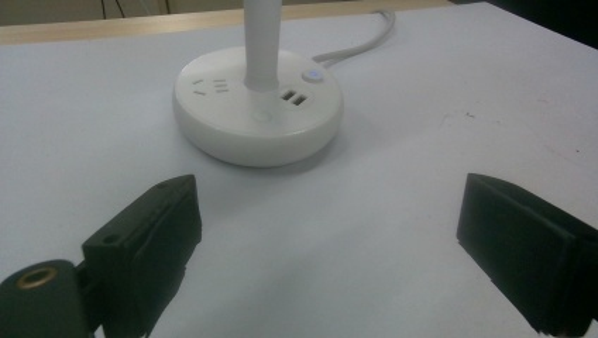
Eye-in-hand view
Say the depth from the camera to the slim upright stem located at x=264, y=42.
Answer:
18.3 cm
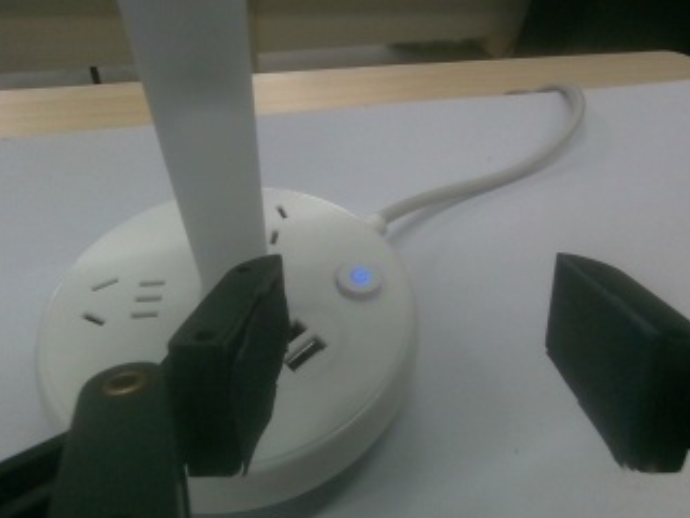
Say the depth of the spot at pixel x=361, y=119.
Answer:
28.6 cm
